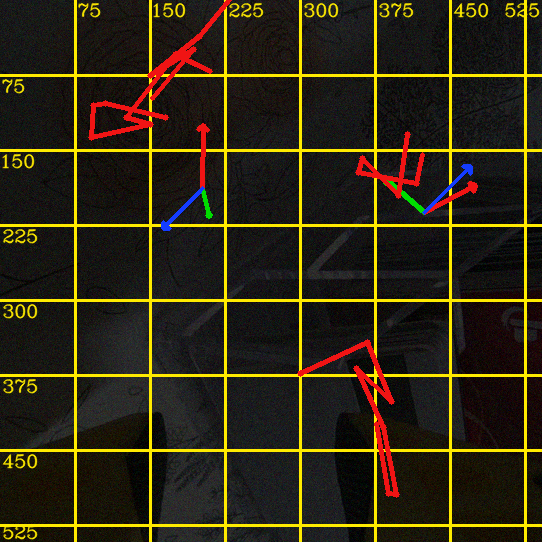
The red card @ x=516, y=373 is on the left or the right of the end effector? right
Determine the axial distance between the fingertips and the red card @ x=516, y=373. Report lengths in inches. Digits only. 0.7
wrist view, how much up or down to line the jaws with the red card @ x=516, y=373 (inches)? 0.1 up
